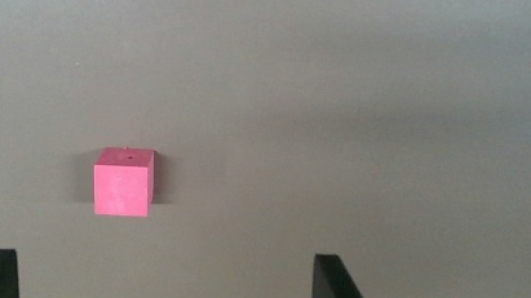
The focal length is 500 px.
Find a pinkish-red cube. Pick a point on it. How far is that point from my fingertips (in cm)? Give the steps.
Where the fingertips would meet: pixel (166, 282), depth ~ 16.4 cm
Pinkish-red cube: pixel (123, 170), depth ~ 55.1 cm
Ahead = object depth - fingertip depth = 55.1 - 16.4 = 38.7 cm
Right of the fingertips ~ -7.1 cm
Down from the fingertips ~ 2.3 cm
Total distance = sqrt(ahead**2 + right**2 + down**2) = sqrt(38.7**2 + (-7.1)**2 + 2.3**2) = 39.4 cm
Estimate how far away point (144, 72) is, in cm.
58.8
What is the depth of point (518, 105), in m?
0.587
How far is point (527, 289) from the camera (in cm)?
63.3
